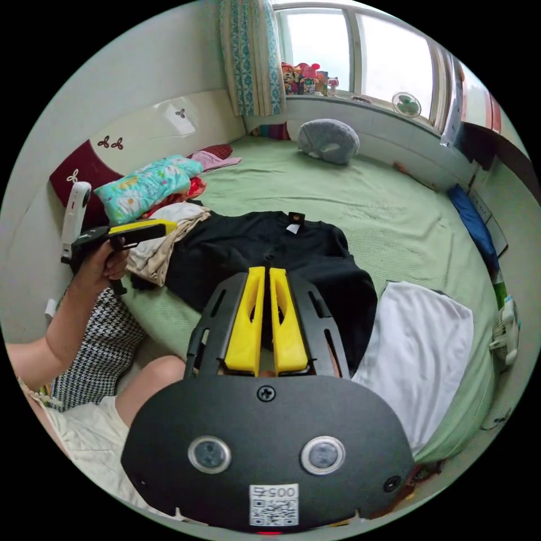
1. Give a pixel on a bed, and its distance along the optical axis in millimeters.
<360, 203>, 648 millimeters
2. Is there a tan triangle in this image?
No
